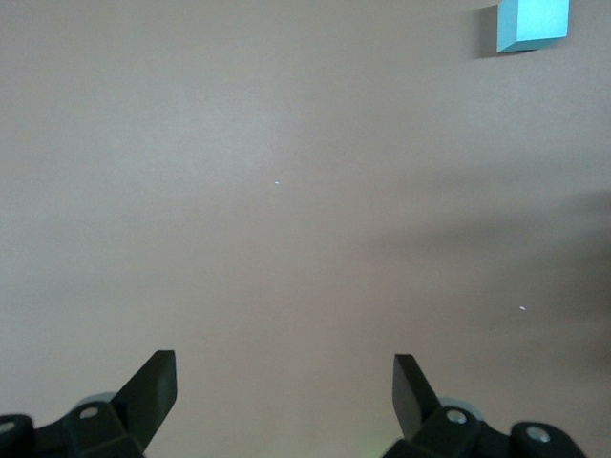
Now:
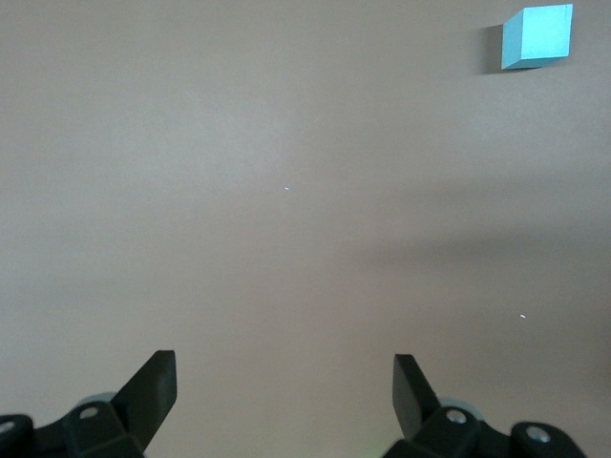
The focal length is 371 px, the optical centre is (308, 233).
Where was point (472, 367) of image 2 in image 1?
[471, 360]
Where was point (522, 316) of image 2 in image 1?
[522, 307]
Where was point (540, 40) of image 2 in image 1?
[537, 21]
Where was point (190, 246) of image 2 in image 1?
[180, 245]
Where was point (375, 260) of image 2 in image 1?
[370, 253]
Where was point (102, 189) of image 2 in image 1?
[88, 188]
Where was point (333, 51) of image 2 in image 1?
[321, 38]
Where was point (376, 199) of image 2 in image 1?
[370, 192]
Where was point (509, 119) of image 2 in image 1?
[505, 105]
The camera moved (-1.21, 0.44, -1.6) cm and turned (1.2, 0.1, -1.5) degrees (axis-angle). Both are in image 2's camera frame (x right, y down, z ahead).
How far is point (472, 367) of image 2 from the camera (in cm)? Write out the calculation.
In image 1: (471, 360)
Lens distortion: small
With the camera's turn undone = (471, 360) rotated by (-1.2, -0.1, 1.5) degrees = (468, 373)
Shift in y = 373 − 367 = 6 px, too small to triangulate
Depth ≈ 62.3 cm
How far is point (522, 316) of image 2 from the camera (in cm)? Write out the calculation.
In image 1: (522, 307)
Lens distortion: small
With the camera's turn undone = (522, 307) rotated by (-1.2, -0.1, 1.5) degrees = (520, 321)
Shift in y = 321 − 316 = 5 px, too small to triangulate
Depth ≈ 60.1 cm
